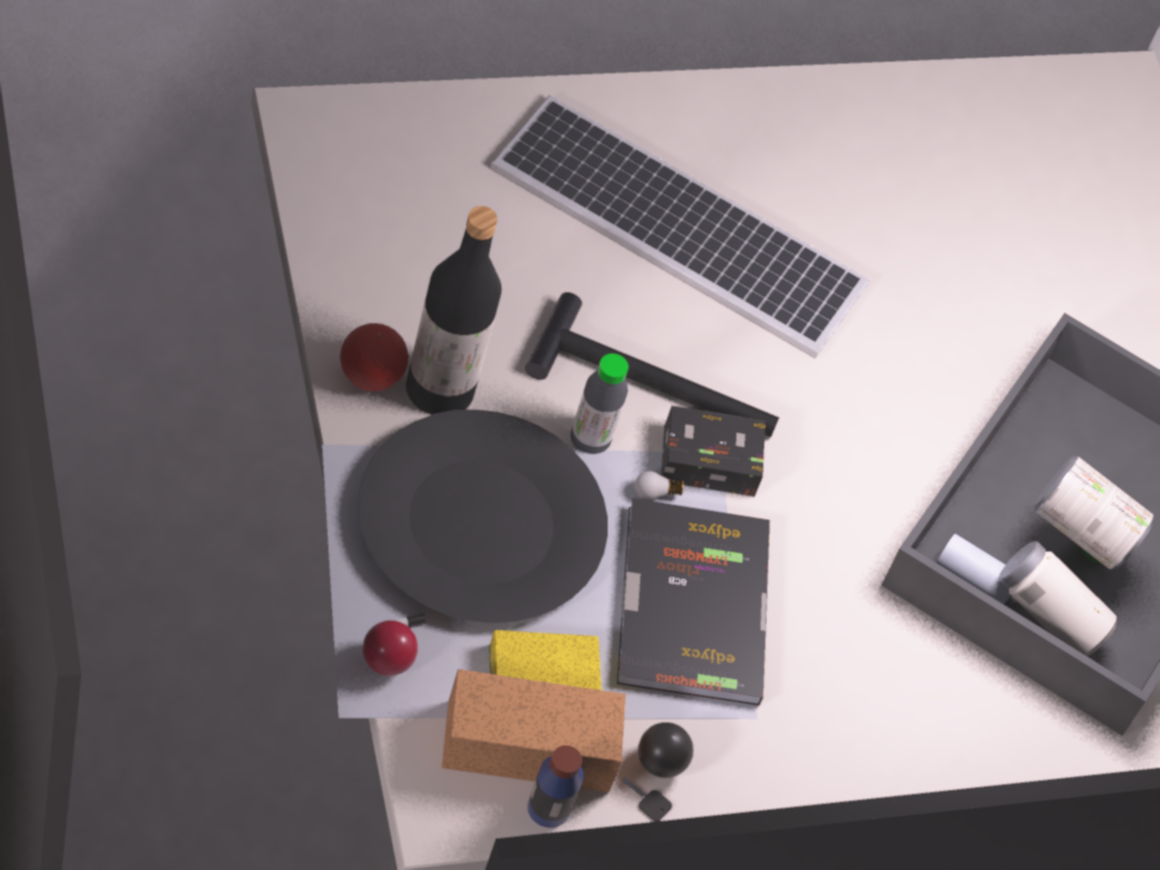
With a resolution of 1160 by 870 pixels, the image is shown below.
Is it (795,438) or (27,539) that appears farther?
(795,438)

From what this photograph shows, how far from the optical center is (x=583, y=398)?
3327mm

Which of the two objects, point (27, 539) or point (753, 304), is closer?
point (27, 539)

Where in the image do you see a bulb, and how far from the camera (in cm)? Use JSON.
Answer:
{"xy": [656, 486], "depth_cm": 333.9}

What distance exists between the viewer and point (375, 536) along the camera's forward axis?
325.4 cm

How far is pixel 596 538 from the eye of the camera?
3300 mm

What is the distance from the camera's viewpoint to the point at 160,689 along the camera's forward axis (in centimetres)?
390.4

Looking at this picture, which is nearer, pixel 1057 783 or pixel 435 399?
pixel 1057 783

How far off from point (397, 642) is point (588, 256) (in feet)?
1.971

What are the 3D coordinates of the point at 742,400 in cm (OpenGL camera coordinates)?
(18.0, 3.8, -346.0)

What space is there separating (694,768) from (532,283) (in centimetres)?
62.3

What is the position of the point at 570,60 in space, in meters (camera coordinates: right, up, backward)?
(-0.014, 0.554, -4.619)

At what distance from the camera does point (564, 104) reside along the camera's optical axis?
3638 millimetres

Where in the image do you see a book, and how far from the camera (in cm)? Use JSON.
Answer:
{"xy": [694, 602], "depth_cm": 327.6}

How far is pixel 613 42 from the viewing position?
4655 mm

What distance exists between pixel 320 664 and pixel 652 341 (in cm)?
74.6

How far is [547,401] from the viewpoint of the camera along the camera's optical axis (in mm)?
3411

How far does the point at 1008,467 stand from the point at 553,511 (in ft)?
1.729

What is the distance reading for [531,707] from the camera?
3113 mm
